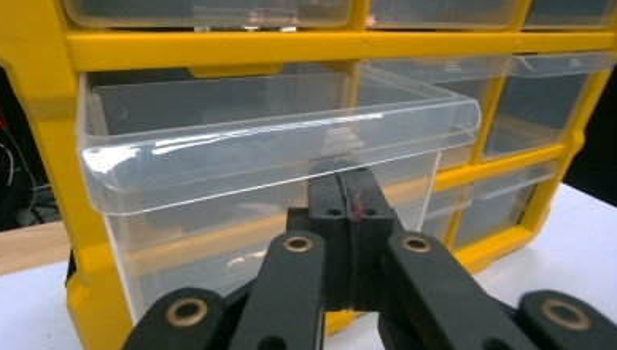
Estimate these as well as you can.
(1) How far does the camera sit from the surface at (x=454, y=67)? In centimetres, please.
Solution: 20 cm.
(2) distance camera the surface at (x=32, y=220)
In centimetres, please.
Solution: 154 cm.
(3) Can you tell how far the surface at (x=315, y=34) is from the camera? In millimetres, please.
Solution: 150 mm.
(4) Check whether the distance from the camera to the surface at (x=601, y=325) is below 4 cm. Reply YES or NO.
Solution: NO.
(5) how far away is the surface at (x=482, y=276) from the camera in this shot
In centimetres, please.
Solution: 33 cm.
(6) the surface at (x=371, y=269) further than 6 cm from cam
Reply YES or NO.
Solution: YES.
